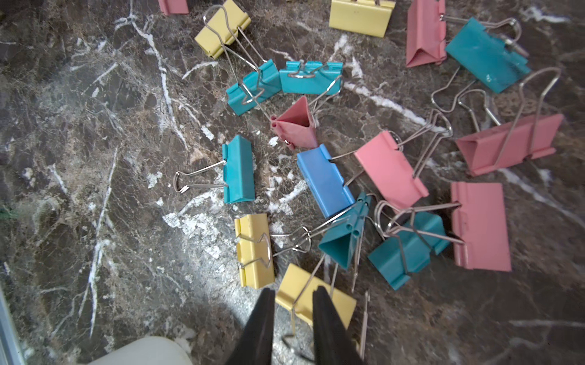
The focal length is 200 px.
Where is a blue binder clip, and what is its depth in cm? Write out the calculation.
Position in the image: (307, 78)
Edge pixels: (310, 94), (311, 61)
Apparent size = sqrt((311 - 310)^2 + (94 - 61)^2) = 33 px
Physical size ≈ 2.9 cm
Distance from the camera = focal length * physical size / apparent size = 200 * 2.9 / 33 = 17.6 cm
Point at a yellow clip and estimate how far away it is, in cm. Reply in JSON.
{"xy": [362, 17], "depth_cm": 17.5}
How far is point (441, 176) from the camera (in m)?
0.154
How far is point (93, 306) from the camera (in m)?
0.193
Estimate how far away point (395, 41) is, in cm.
17.8
